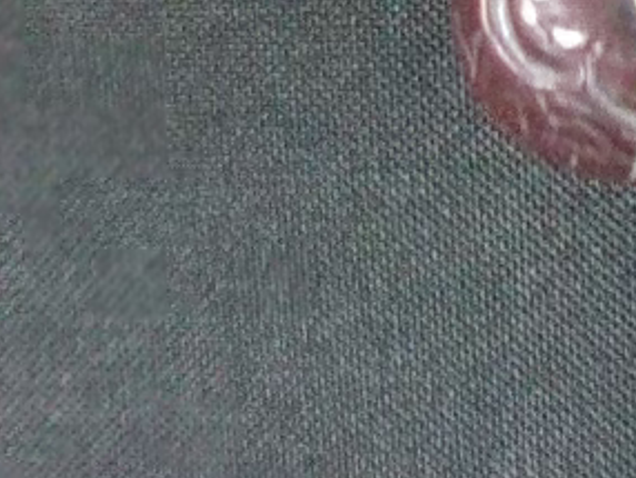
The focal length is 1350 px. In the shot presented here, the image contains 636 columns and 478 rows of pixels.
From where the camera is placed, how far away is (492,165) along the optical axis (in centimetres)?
24.8

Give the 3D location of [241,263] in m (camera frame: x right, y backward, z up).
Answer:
(-0.014, -0.260, -0.005)

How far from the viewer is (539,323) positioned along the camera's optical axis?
25.1 cm

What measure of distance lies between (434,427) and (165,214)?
65 millimetres

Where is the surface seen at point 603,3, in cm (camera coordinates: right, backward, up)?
(4.1, -19.0, 3.4)

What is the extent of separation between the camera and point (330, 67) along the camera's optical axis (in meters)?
0.250

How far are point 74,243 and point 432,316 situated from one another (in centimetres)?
7.0

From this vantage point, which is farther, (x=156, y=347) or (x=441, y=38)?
(x=156, y=347)

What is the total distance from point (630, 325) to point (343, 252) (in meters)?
0.055

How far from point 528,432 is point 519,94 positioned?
0.266ft

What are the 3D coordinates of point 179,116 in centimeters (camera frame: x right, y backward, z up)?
(-2.6, -25.7, 2.3)

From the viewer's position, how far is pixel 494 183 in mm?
248

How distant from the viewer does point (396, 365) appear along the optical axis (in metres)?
0.258

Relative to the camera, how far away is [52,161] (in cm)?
26.4

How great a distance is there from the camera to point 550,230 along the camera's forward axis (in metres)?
0.247

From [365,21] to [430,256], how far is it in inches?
1.78

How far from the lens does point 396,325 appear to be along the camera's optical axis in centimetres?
25.7

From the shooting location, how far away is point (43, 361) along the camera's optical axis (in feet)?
0.893

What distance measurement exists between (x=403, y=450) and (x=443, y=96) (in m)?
0.069
